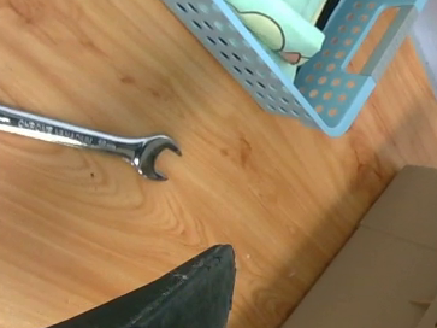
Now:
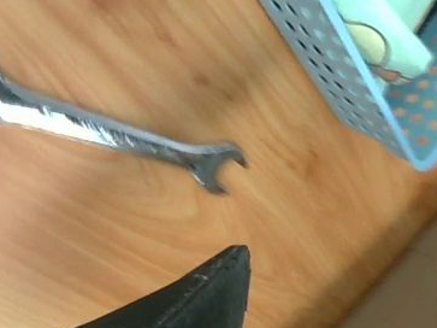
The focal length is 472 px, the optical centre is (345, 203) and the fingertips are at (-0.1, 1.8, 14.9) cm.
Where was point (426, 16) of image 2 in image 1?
[323, 8]
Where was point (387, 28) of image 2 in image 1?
[277, 14]
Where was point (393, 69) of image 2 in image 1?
[292, 50]
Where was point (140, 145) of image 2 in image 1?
[79, 140]
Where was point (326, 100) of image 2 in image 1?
[247, 90]
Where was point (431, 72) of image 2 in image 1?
[336, 56]
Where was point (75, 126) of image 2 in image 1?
[18, 126]
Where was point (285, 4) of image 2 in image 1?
[187, 4]
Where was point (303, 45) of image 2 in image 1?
[212, 40]
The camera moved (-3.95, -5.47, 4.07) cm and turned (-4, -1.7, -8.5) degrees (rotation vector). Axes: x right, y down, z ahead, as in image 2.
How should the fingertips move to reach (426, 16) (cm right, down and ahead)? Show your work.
Same point in image 1: (323, 8)
Lens distortion: small
With the camera's turn undone = (323, 8) rotated by (4, 1.7, 8.5) degrees = (369, -32)
Shift in x = 369 − 426 = -57 px
Pixels from centre = 369 − 345 = 24 px
Depth = (focal length × move right − pixels from centre × move ahead) ÷ shift = (472 × (-3.95) − 24 × 4.07) ÷ (-57) = (-1864.4 − 97.68) ÷ (-57) = -1962.08 ÷ (-57) = 34.4 cm
Right of the camera = (x − centre x) × depth ÷ focal length = (426 − 345) × 34.4 ÷ 472 = 5.9 cm
Down from the camera = (y − centre y) × depth ÷ focal length = (16 − 203) × 34.4 ÷ 472 = -13.6 cm
From the fingertips = (right, down, depth) − fingertips = (5.9, -13.6, 34.4) − (-0.1, 1.8, 14.9) = (6.0, -15.4, 19.5) cm
Is that point where the fingertips would close? no
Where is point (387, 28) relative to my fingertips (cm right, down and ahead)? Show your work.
Same point in image 1: (277, 14)
Lens distortion: small
With the camera's turn undone = (277, 14) rotated by (4, 1.7, 8.5) degrees = (321, -32)
Shift in x = 321 − 387 = -66 px
Pixels from centre = 321 − 345 = -24 px
Depth = (focal length × move right − pixels from centre × move ahead) ÷ shift = (472 × (-3.95) − (-24) × 4.07) ÷ (-66) = (-1864.4 − (-97.68)) ÷ (-66) = -1766.72 ÷ (-66) = 26.8 cm
Right of the camera = (x − centre x) × depth ÷ focal length = (387 − 345) × 26.8 ÷ 472 = 2.4 cm
Down from the camera = (y − centre y) × depth ÷ focal length = (28 − 203) × 26.8 ÷ 472 = -9.9 cm
From the fingertips = (right, down, depth) − fingertips = (2.4, -9.9, 26.8) − (-0.1, 1.8, 14.9) = (2.5, -11.7, 11.9) cm
Is that point where the fingertips would close? no
